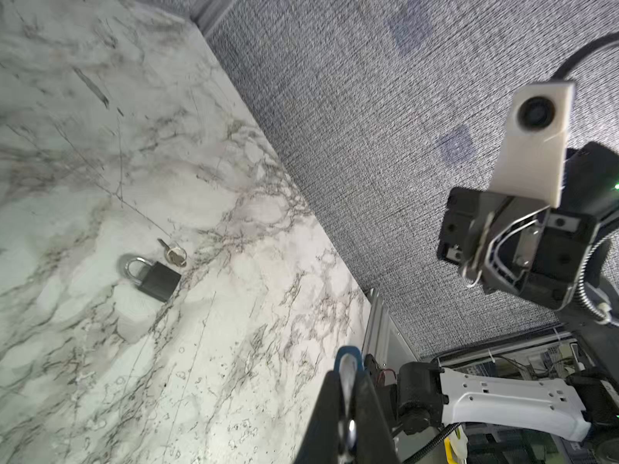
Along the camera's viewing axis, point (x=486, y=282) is 164 millimetres out.
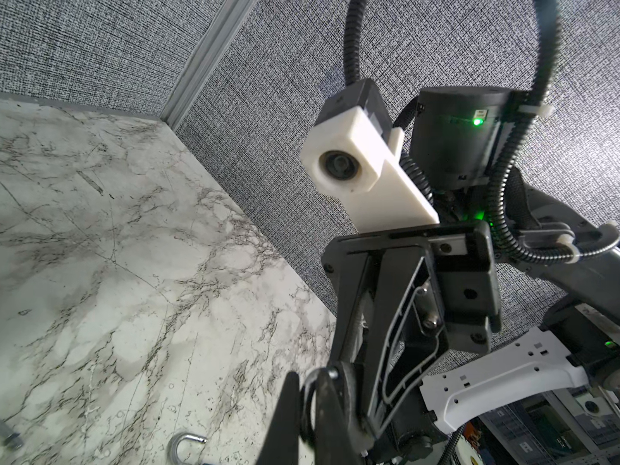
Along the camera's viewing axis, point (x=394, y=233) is 163 millimetres out.
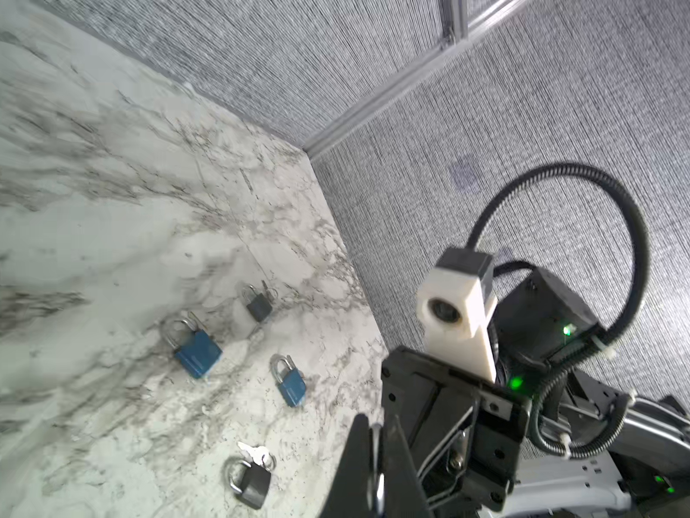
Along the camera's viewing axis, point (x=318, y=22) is 551 millimetres out.
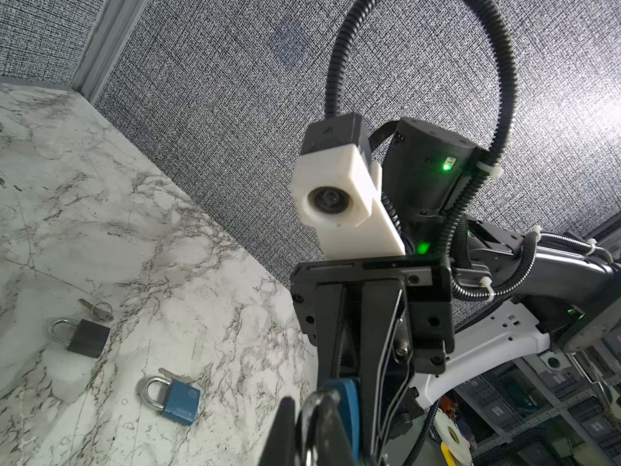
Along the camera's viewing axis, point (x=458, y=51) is 581 millimetres out.
